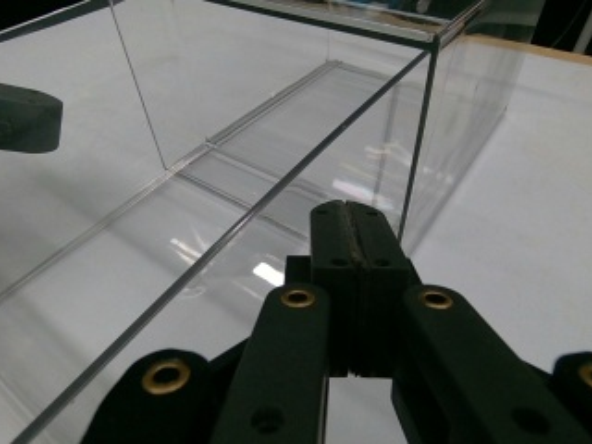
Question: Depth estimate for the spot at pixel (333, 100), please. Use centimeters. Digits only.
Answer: 31.2

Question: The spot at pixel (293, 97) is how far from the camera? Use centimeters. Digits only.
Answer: 31.9

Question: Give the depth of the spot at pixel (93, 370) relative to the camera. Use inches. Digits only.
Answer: 6.4

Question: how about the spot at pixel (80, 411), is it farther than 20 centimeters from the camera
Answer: No

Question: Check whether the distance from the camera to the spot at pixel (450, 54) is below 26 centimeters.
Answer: Yes

